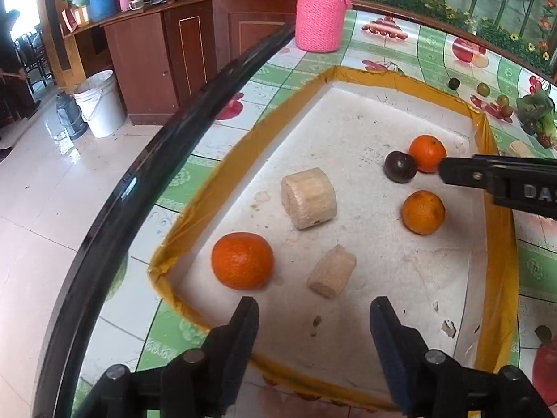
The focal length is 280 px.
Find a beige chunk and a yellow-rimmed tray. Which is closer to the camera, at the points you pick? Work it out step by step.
Beige chunk: at (328, 279), depth ≈ 14.5 cm
Yellow-rimmed tray: at (340, 126), depth ≈ 25.6 cm
Compare the depths: 14.5 < 25.6
Answer: beige chunk
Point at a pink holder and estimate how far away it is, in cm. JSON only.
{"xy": [321, 15], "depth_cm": 31.5}
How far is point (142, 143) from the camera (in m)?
1.272
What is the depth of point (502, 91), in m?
0.421
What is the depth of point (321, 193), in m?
0.167
